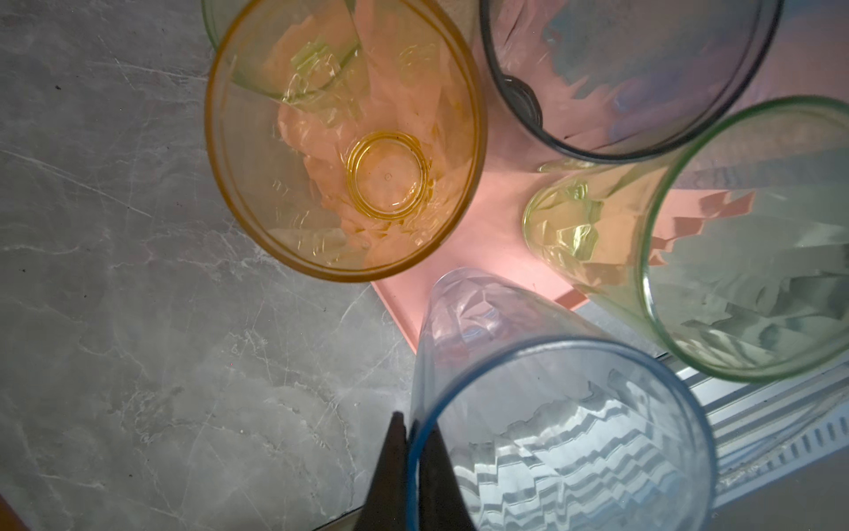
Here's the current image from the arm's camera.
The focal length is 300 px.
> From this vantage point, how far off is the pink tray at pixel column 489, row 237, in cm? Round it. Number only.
23
